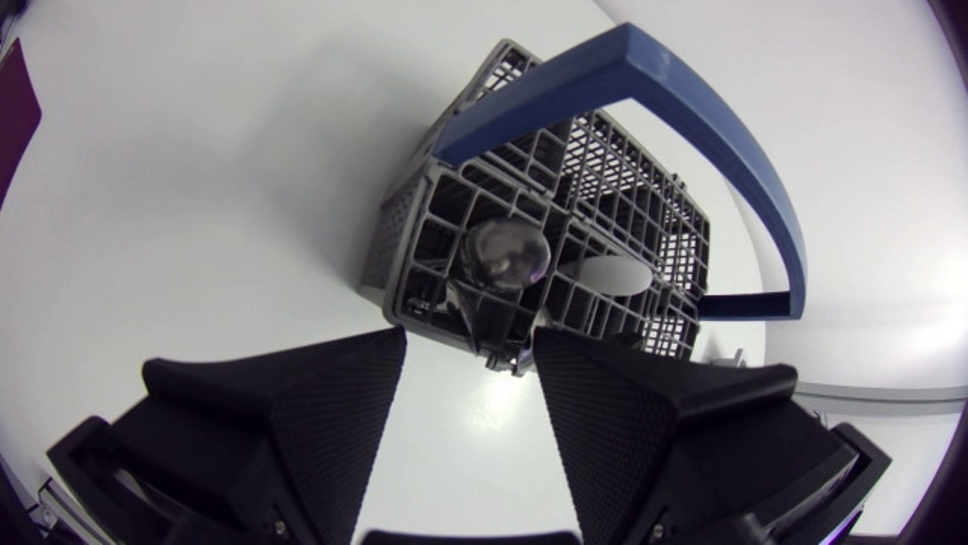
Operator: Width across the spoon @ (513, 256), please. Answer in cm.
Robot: Around 3 centimeters, I'd say.
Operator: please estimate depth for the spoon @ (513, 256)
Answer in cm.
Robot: The spoon @ (513, 256) sits about 12 centimeters away.
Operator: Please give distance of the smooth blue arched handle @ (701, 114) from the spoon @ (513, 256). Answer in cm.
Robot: The distance is about 8 centimeters.
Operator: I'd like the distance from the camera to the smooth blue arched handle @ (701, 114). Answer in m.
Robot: 0.06 meters or so.
